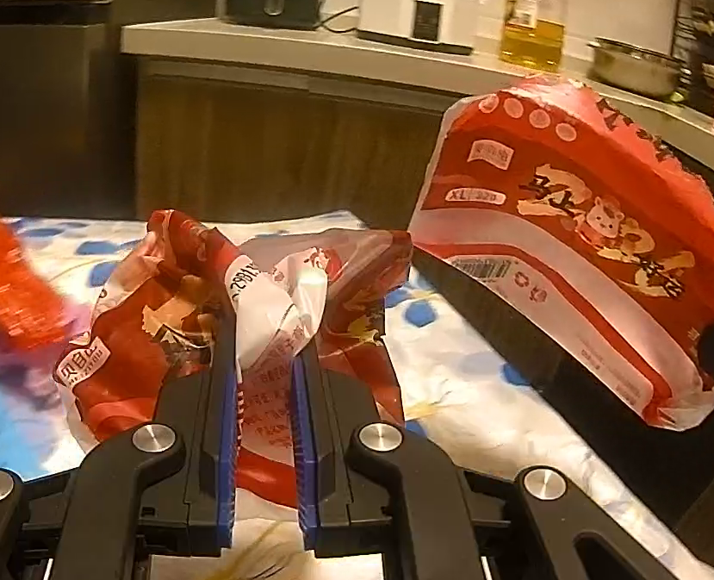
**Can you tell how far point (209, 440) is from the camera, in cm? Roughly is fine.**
8 cm

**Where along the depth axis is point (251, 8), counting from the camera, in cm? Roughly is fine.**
102 cm

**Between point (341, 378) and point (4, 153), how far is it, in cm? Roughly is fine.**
96 cm

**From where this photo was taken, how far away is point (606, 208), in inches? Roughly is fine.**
7 in

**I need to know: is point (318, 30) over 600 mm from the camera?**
Yep

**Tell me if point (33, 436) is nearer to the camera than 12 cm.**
Nope

